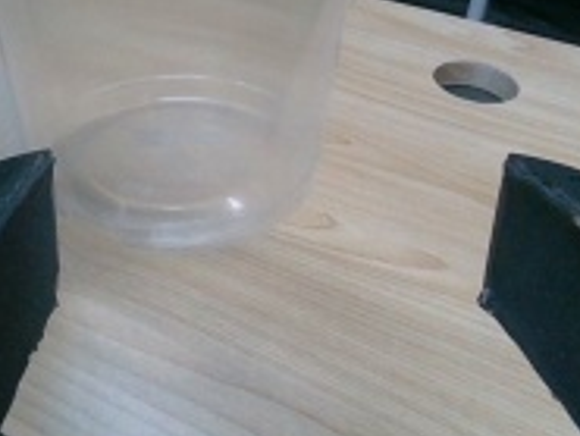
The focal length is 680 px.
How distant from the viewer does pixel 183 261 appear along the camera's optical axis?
286 millimetres

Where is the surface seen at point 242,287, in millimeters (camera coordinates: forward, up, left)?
(280, -28, 20)

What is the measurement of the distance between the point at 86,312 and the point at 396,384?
11.9 centimetres

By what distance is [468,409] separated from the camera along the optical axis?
25.0cm

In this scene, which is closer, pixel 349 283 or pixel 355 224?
pixel 349 283

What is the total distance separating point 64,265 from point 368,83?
0.219 meters

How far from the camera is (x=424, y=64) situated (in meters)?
0.435

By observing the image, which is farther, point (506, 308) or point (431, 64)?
point (431, 64)

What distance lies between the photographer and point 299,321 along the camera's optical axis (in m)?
0.270

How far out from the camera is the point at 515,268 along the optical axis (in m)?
0.101

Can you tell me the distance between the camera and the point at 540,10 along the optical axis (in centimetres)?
190.7

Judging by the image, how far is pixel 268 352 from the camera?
257 mm

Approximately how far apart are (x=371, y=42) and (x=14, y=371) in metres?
0.403

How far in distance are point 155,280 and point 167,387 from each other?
0.166ft

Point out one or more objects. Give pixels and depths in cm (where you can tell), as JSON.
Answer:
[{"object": "tabletop", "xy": [327, 393], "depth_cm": 24.7}, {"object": "held cup", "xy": [170, 29]}]

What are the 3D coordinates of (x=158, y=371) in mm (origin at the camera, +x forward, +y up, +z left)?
(245, -55, 48)

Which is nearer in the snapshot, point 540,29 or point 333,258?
point 333,258

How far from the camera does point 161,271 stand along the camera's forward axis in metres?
0.281
